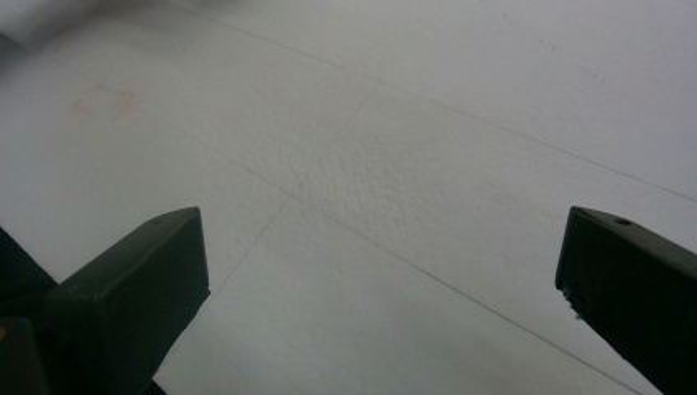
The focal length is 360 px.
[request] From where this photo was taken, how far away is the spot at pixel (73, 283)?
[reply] 58 millimetres
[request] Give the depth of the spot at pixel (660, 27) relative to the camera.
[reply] 214 millimetres
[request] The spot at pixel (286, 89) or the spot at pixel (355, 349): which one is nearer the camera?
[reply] the spot at pixel (355, 349)
